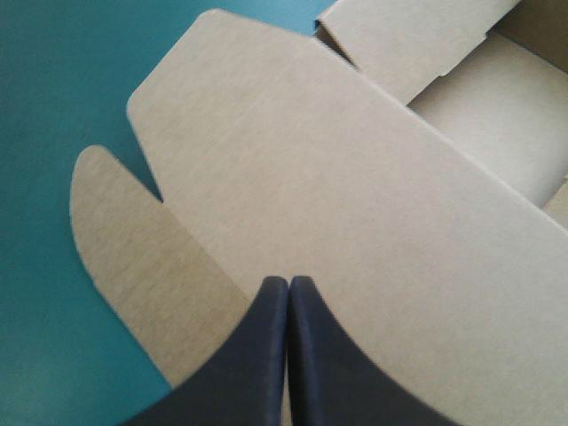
Measured from the camera, pixel (371,365) is 76 mm away.
Measured from the camera, pixel (76,130) is 448 mm away.
Measured from the camera, pixel (70,30) is 501 mm away.
